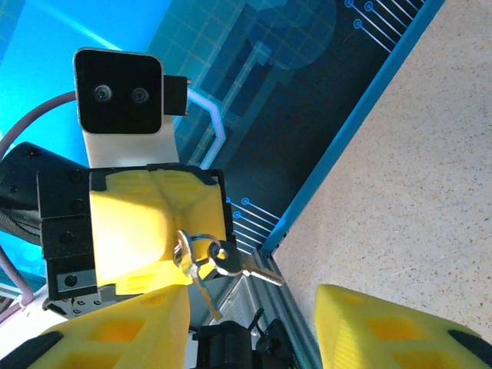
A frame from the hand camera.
How far forward, along the gripper's axis, is the key at (231,263) from the tips of the jaws?

1.1 cm.

how much do we translate the arm in the plane at right angles to the fingers to target the key at (231,263)

Left by 0.7 cm, then up by 0.5 cm.

